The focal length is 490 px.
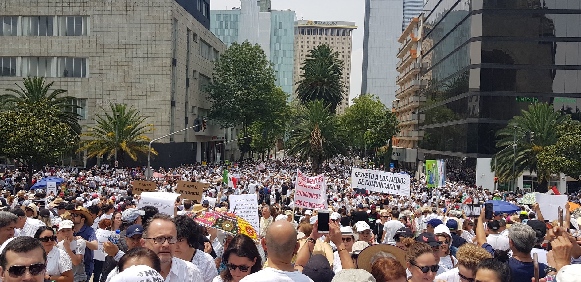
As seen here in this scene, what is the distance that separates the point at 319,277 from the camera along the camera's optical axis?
13.6ft

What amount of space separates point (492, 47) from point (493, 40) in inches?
28.5

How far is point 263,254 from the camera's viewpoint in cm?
570

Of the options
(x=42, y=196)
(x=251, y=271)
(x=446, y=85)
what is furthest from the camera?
(x=446, y=85)

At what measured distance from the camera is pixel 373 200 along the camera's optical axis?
17660 mm

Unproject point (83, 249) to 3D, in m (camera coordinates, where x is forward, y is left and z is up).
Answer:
(6.12, 2.56, -1.34)

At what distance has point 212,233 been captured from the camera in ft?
20.0

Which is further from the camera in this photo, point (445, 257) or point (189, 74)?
point (189, 74)

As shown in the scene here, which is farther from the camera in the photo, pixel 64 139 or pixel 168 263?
pixel 64 139

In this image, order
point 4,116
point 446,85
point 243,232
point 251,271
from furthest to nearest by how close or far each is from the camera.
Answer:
point 446,85 → point 4,116 → point 243,232 → point 251,271

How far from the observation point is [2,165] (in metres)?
43.3

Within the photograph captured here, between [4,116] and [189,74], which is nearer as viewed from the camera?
[4,116]

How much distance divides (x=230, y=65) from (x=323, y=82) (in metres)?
10.9

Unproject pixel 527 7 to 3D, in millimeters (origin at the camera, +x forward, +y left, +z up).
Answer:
(44360, -21231, 12012)

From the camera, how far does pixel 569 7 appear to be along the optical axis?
44179mm

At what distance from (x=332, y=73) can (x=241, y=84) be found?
10.3m

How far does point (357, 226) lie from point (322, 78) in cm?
4884

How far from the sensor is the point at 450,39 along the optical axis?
5291cm

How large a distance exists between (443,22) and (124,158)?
3822 cm

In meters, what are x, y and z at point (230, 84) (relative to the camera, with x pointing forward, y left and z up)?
(55.77, 6.74, 6.36)

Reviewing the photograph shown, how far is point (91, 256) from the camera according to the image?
22.1 ft

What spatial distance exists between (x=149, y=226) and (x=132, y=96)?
146ft

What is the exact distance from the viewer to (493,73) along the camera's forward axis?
148 feet
